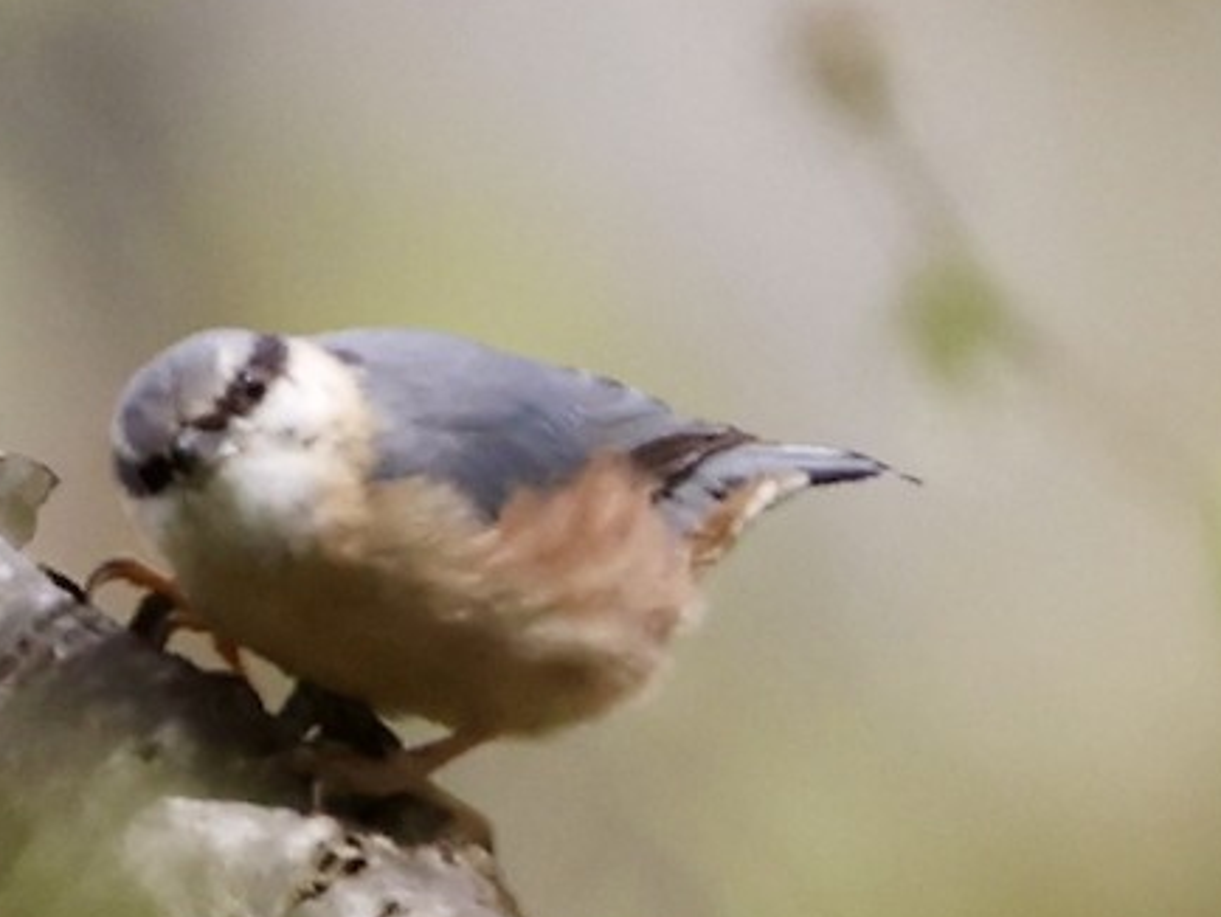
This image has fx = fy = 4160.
The spot at pixel 479,608 and the spot at pixel 203,907: which of them is farther from the lens?
[A] the spot at pixel 479,608
[B] the spot at pixel 203,907
A

Could you estimate how far the bird is from the camera?
[A] 94.2 centimetres
[B] 61.1 centimetres
B

If I'm looking through this camera, how far away is the spot at pixel 479,603?
[A] 61.7 centimetres
[B] 16.0 centimetres
[C] 31.5 centimetres
A

Now find how far the spot at pixel 479,603 is from the bird at 434,524.
1.5 centimetres

Depth estimate for the spot at pixel 288,445, please.
[A] 16.4 centimetres
[B] 31.7 centimetres
[C] 8.5 centimetres
[D] 61.3 centimetres
D

